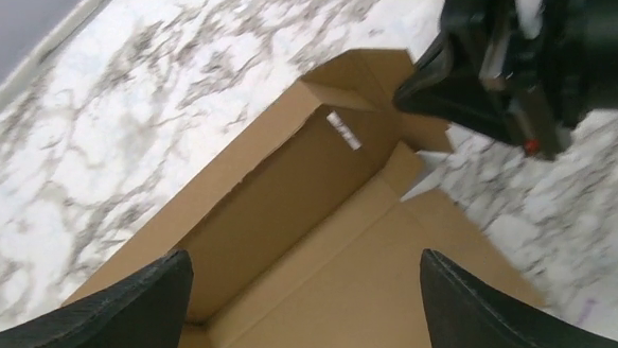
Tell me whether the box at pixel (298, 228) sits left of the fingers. Yes.
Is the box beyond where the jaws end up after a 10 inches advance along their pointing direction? No.
